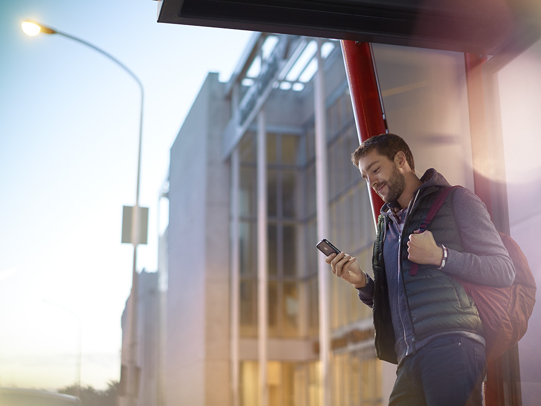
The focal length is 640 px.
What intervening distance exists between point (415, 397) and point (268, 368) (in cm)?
2428

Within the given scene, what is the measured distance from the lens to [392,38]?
11.2 ft

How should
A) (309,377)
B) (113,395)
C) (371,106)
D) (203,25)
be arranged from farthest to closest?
(309,377), (113,395), (371,106), (203,25)

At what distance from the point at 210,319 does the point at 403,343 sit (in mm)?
23844

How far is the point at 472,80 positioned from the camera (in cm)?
394

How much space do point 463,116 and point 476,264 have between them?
1.73 metres

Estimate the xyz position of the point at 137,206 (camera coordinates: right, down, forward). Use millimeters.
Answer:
(-3218, 81, 15451)

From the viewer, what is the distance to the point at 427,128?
3952mm

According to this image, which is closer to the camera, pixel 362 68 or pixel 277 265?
pixel 362 68

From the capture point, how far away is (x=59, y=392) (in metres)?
5.73

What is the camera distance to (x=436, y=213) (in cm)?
263

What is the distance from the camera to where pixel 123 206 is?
14.8 meters

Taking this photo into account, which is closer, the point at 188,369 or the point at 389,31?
the point at 389,31

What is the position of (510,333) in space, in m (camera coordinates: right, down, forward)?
(0.95, 0.52, 2.52)

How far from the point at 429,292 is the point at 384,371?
54.5ft

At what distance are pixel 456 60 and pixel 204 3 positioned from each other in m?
1.82

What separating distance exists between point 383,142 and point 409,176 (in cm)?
20

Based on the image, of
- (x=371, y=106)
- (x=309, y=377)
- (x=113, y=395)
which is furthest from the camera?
(x=309, y=377)

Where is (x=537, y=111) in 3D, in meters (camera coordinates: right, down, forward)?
(1.45, -0.50, 3.45)

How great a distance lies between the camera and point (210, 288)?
1037 inches

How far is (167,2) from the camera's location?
2.96 meters

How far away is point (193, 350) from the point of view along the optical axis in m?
27.1

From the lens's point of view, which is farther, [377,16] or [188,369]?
[188,369]
